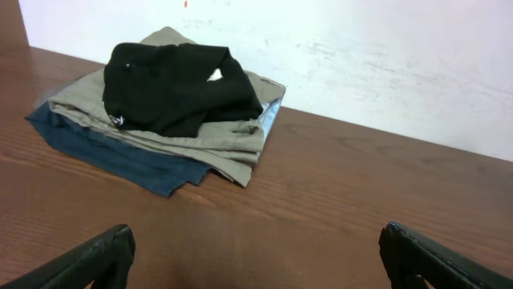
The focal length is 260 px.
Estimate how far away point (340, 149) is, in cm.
50.4
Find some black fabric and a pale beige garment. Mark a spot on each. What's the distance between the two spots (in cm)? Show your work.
Black fabric: pixel (161, 97), depth ≈ 33.4 cm
Pale beige garment: pixel (227, 144), depth ≈ 33.5 cm
Gap across the image ≈ 10.4 cm
Depth gap = 33.5 − 33.4 = 0.1 cm
Straight-line distance = √(gap across the image² + depth gap²) = √(10.4² + 0.1²) = 10.4 cm
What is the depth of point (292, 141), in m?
0.488
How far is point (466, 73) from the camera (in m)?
0.531
